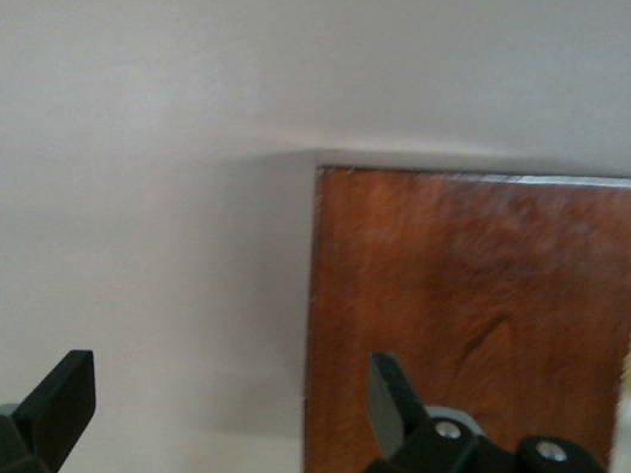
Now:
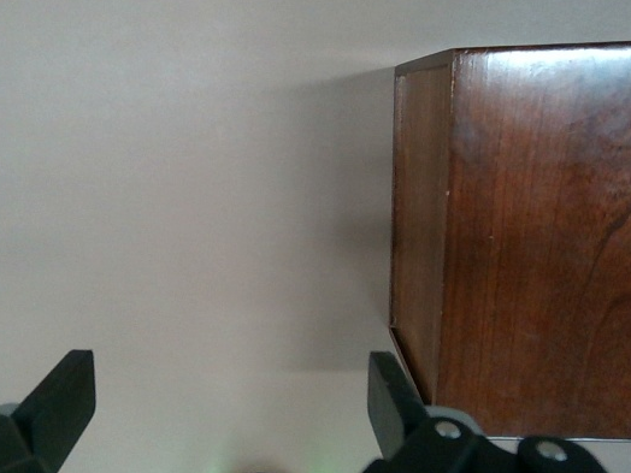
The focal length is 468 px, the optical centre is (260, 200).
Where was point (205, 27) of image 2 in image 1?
[140, 100]
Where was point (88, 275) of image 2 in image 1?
[21, 321]
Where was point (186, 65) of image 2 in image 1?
[121, 134]
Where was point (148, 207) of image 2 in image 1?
[80, 263]
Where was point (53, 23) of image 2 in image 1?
[2, 86]
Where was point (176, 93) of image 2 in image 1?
[111, 159]
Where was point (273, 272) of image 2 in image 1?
[195, 335]
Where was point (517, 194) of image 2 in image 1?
[379, 306]
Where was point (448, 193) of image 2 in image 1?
[314, 299]
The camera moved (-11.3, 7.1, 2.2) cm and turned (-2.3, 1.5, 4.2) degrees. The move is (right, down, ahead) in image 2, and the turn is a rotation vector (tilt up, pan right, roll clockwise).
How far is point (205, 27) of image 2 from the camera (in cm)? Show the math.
Same point in image 1: (140, 100)
Lens distortion: small
Corrected for the turn = (140, 100) rotated by (2.3, -1.5, -4.2) degrees = (118, 89)
Disparity in x = 118 - 205 = -87 px
Pixels from centre = 118 - 260 = -142 px
Depth = (focal length * move right - pixels from centre * move ahead) / disparity = (468 * (-11.3) - (-142) * 2.2) / (-87) = (-5288.4 - (-312.4)) / (-87) = -4976 / (-87) = 57.2 cm
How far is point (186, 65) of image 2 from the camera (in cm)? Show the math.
Same point in image 1: (121, 134)
Lens distortion: small
Corrected for the turn = (121, 134) rotated by (2.3, -1.5, -4.2) degrees = (101, 125)
Disparity in x = 101 - 186 = -85 px
Pixels from centre = 101 - 260 = -159 px
Depth = (focal length * move right - pixels from centre * move ahead) / disparity = (468 * (-11.3) - (-159) * 2.2) / (-85) = (-5288.4 - (-349.8)) / (-85) = -4938.6 / (-85) = 58.1 cm
